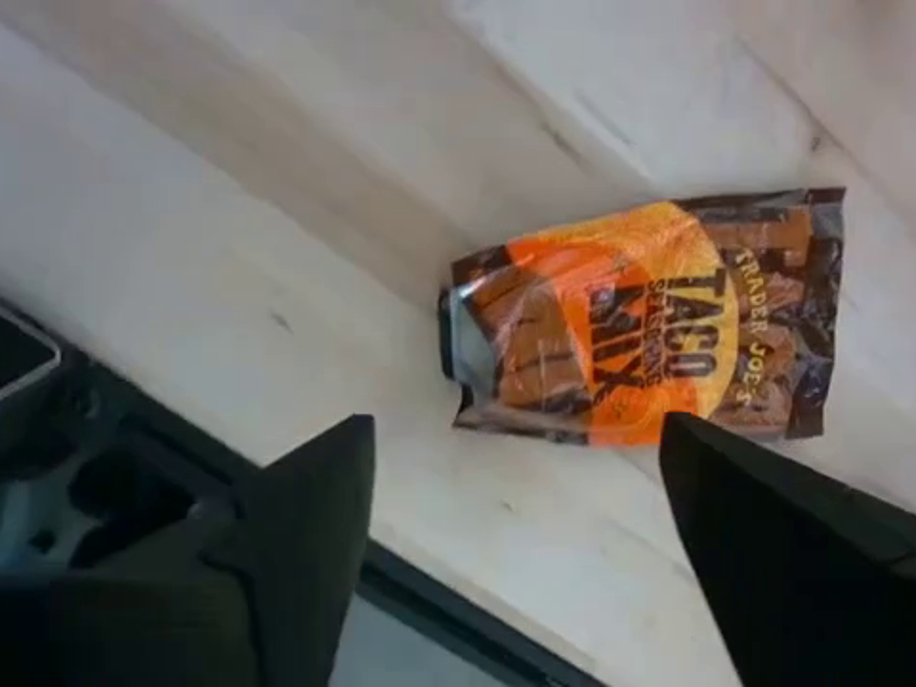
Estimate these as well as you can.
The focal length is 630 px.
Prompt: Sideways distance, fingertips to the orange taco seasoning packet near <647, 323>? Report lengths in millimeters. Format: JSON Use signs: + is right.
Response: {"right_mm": 41}

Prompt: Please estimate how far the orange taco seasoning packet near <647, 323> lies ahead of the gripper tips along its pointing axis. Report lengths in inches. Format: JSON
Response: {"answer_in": 3.2}

